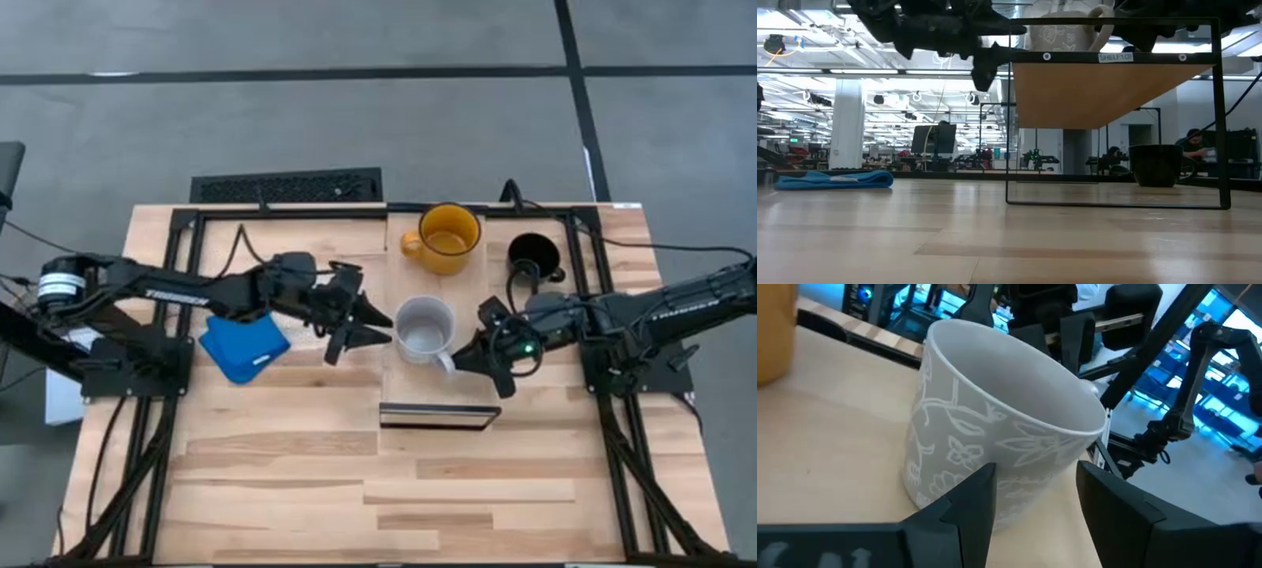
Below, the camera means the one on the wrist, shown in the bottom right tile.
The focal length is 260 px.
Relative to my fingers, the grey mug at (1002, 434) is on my left.
